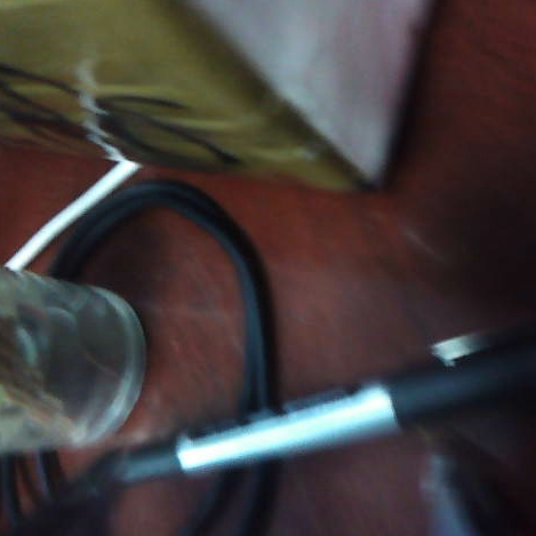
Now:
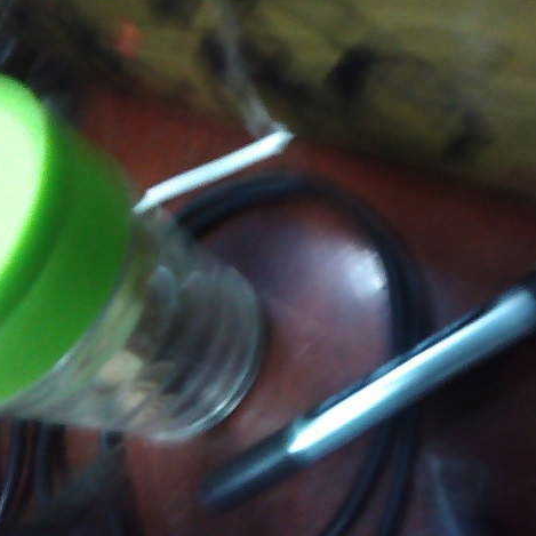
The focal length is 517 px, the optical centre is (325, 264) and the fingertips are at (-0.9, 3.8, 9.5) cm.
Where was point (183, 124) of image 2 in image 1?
[57, 161]
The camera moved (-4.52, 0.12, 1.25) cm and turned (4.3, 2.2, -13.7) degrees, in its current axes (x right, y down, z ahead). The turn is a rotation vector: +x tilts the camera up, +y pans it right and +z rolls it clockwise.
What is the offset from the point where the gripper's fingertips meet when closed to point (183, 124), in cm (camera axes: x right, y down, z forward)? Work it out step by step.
Match in image 1: (57, 161)
Lens distortion: small
Without the rotation = (57, 161) rotated by (-4.3, -2.2, 13.7) degrees = (64, 136)
Disparity in x = 64 − 183 = -119 px
Pixels from centre = 64 − 325 = -261 px
Depth = (focal length × move right − pixels from centre × move ahead) / disparity = (517 × (-4.52) − (-261) × 1.25) / (-119) = (-2336.84 − (-326.25)) / (-119) = -2010.59 / (-119) = 16.9 cm
Right of the camera = (x − centre x) × depth / focal length = (183 − 325) × 16.9 / 517 = -4.6 cm
Down from the camera = (y − centre y) × depth / focal length = (124 − 264) × 16.9 / 517 = -4.6 cm
From the fingertips = (right, down, depth) − fingertips = (-4.6, -4.6, 16.9) − (-0.9, 3.8, 9.5) = (-3.7, -8.4, 7.4) cm
Between the fingers? no
